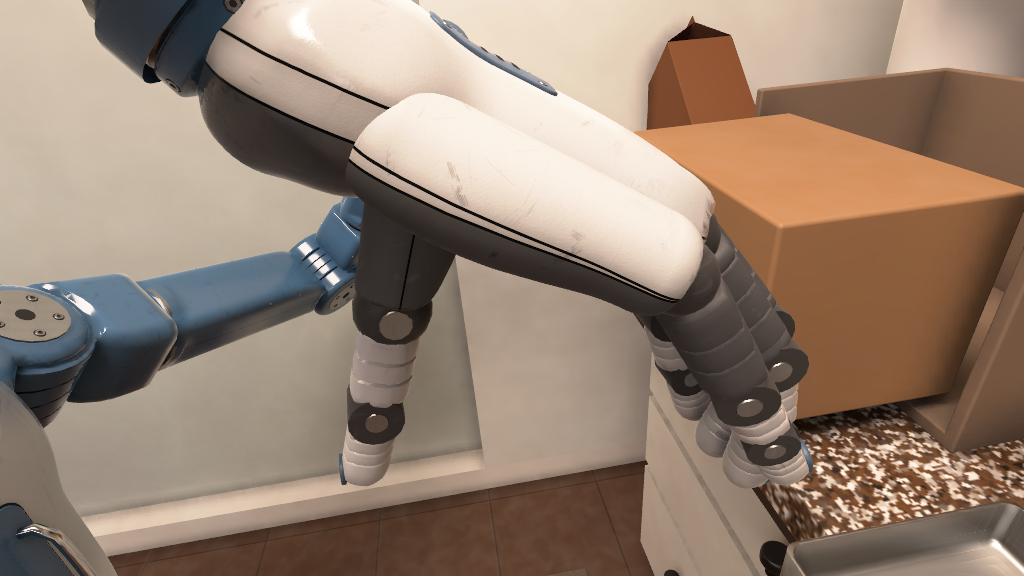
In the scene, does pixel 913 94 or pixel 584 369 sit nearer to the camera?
pixel 913 94

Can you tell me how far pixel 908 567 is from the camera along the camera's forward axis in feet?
1.005

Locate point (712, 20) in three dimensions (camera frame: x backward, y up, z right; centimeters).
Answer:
(-101.9, 50.5, 37.9)

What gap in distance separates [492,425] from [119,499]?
101.3cm

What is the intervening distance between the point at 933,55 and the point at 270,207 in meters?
1.180

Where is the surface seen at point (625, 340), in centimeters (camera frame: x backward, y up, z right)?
(-134.8, -13.1, 28.4)

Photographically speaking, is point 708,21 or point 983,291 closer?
point 983,291

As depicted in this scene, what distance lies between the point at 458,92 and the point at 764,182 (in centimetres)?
29.8

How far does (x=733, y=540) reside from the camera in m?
0.776

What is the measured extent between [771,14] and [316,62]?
1.165 meters

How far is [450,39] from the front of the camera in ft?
0.447

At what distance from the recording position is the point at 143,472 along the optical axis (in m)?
1.405

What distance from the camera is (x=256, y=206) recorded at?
3.697ft

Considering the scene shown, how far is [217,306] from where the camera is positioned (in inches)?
26.61

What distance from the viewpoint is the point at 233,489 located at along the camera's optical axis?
4.852 feet

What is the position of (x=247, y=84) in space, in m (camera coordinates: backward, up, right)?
(-0.113, 0.043, -0.056)

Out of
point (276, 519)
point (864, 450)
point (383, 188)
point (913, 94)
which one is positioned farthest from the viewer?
point (276, 519)

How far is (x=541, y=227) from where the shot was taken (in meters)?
0.123

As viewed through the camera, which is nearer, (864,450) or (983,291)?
(983,291)

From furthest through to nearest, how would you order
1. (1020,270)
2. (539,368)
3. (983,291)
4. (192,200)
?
(539,368), (192,200), (983,291), (1020,270)

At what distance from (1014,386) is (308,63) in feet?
1.493

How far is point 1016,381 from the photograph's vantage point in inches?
13.78

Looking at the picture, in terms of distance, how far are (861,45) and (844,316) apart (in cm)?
102.6
